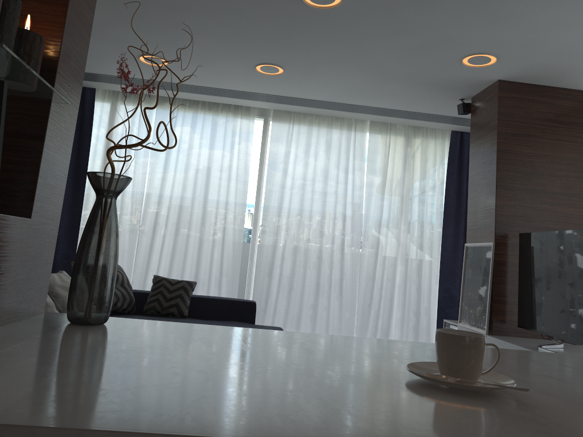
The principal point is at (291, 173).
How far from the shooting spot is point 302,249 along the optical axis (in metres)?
5.48

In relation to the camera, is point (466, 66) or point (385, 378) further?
point (466, 66)

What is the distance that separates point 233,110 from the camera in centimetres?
568

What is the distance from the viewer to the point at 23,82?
1023mm

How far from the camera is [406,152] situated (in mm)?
5710

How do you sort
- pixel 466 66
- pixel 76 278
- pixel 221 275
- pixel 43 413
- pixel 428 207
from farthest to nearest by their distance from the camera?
pixel 76 278 → pixel 428 207 → pixel 221 275 → pixel 466 66 → pixel 43 413

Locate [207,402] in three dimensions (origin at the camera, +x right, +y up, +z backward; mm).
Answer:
(-106, -288, -635)

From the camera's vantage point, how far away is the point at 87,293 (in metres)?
7.74

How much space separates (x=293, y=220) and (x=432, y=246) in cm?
159

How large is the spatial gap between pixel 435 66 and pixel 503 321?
80.7 inches

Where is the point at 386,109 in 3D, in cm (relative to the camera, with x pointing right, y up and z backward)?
(98, 67, -522)

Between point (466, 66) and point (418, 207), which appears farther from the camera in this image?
point (418, 207)

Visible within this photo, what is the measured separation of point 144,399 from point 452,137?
562 cm

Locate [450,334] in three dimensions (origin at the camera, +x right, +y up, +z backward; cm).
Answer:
(27, -27, -86)

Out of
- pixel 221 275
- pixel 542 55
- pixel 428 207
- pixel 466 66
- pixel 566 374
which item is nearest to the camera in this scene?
pixel 566 374

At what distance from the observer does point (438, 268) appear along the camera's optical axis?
559 cm

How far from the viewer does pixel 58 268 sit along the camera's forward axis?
16.9 feet

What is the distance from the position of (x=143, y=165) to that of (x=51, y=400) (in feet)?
16.6

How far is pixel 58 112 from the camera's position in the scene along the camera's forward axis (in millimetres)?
1177

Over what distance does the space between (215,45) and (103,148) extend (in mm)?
2211

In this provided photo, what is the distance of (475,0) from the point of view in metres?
3.00

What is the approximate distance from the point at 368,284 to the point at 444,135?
192cm

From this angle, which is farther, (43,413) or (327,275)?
(327,275)
